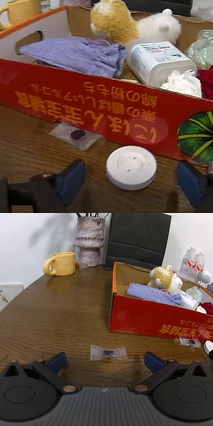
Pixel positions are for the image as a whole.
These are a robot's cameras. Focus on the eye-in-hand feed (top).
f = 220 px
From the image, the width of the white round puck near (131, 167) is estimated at 41 mm.
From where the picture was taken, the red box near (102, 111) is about 186 mm away.
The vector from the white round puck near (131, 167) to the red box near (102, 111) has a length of 52 mm.
